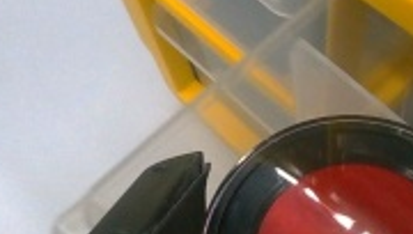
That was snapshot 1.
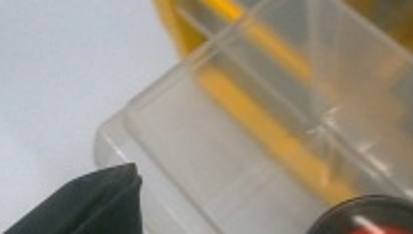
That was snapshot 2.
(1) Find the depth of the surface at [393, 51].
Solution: 13.3 cm
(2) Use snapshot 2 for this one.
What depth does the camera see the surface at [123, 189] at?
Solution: 8.6 cm
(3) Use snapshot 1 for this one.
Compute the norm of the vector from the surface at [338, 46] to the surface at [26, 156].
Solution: 27.3 cm
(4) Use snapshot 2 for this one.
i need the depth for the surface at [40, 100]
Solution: 40.0 cm
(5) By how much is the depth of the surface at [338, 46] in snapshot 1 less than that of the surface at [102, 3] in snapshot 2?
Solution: 29.3 cm
